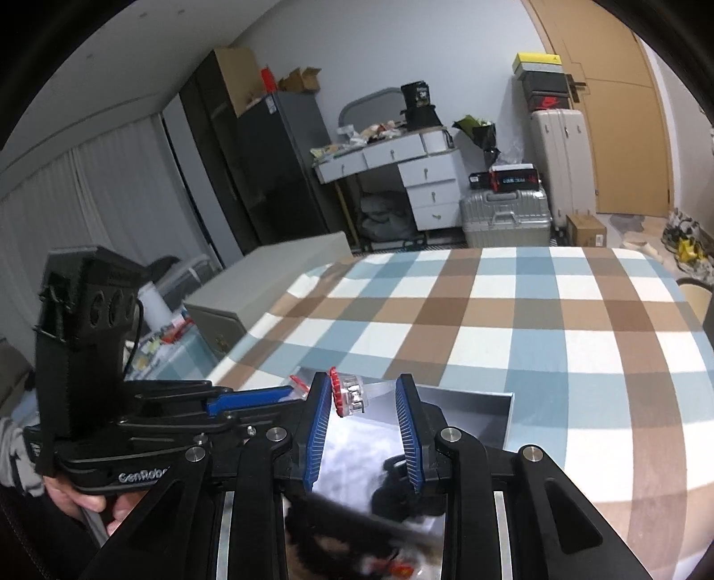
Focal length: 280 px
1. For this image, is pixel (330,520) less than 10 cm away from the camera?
no
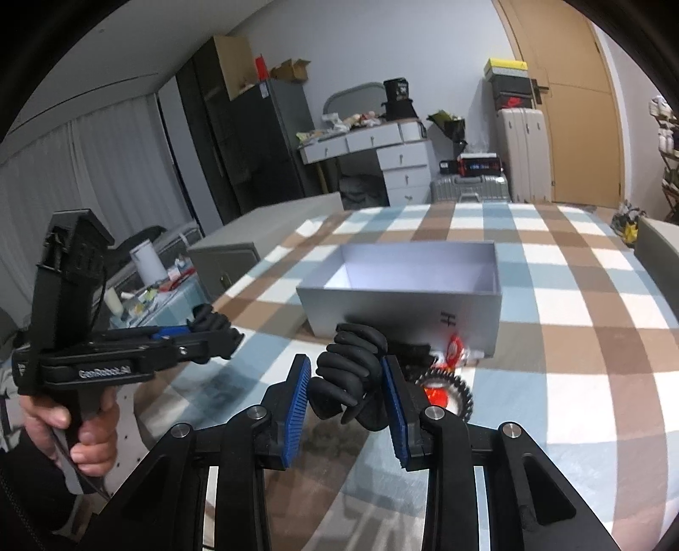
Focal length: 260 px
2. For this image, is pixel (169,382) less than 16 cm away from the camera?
no
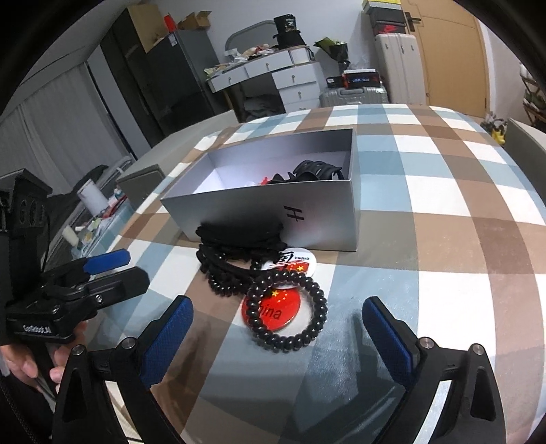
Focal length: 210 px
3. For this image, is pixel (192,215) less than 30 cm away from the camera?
yes
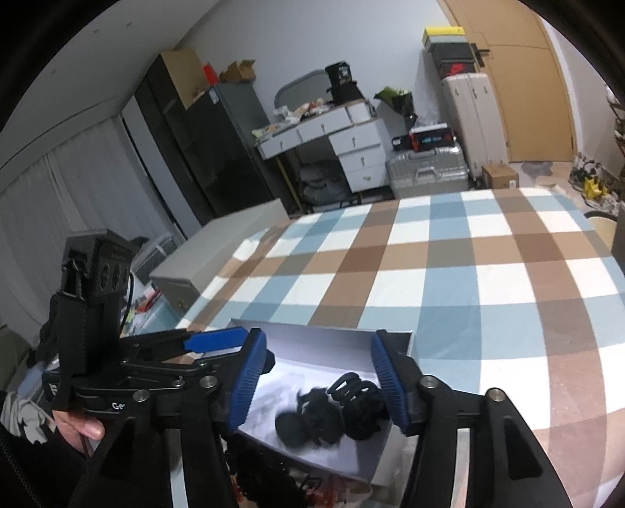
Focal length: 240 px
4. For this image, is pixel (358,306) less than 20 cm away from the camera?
no
